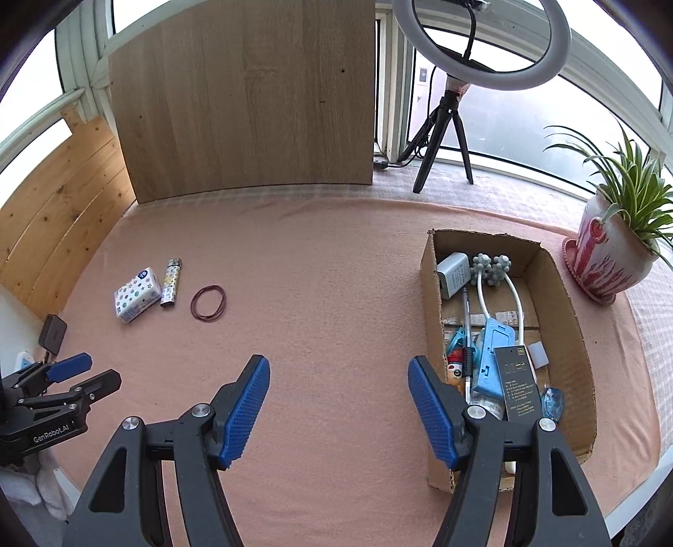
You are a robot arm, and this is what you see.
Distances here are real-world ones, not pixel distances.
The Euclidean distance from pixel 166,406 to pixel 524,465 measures 31.1 cm.
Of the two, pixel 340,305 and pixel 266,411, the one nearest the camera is pixel 266,411.
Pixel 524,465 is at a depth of 5.5 cm.
